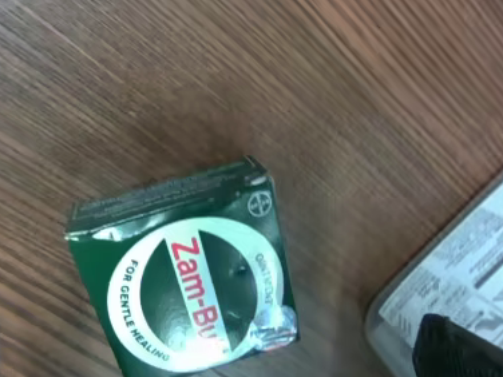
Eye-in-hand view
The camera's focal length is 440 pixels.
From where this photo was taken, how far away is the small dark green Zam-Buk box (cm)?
The depth of the small dark green Zam-Buk box is 12.7 cm.
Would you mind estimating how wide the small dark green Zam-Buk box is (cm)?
To grasp the small dark green Zam-Buk box, the gripper must open about 6.0 cm.
